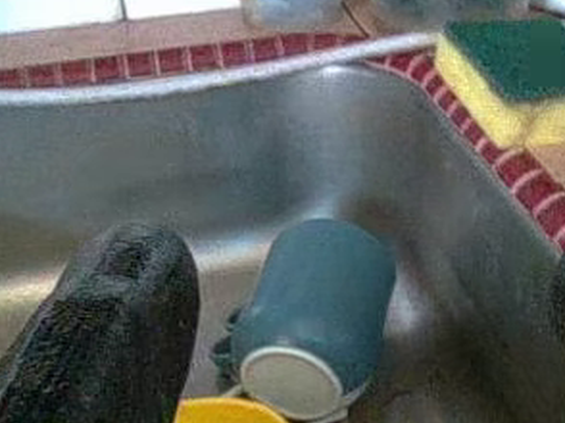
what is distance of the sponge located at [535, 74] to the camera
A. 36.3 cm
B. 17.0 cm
A.
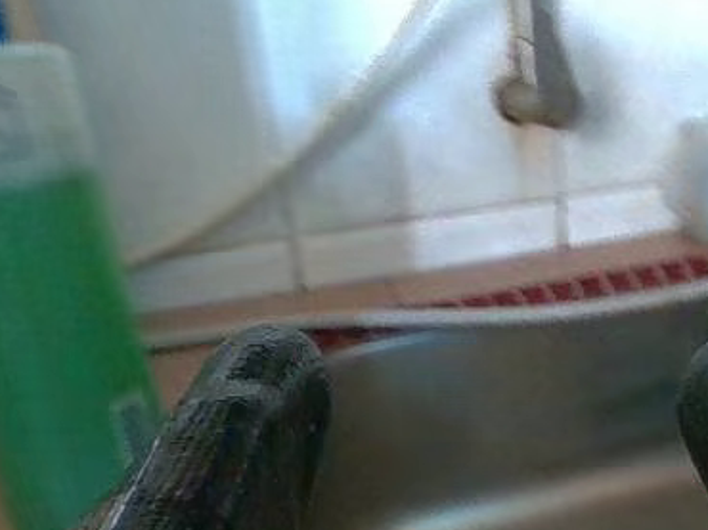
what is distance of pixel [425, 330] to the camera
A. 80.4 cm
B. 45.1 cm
B.
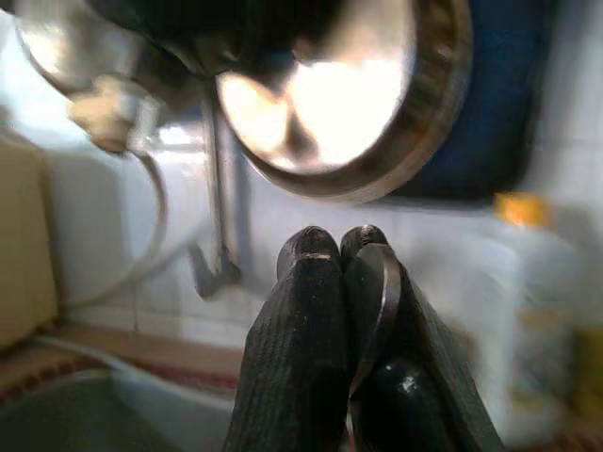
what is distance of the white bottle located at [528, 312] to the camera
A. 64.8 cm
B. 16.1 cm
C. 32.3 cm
C.
